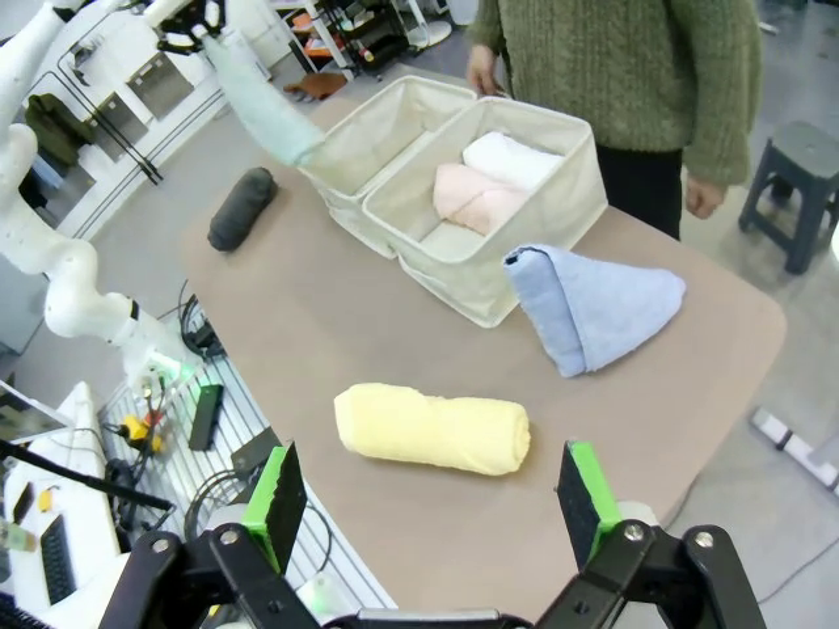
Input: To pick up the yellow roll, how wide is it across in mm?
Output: 79 millimetres.
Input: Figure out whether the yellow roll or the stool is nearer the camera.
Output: The yellow roll.
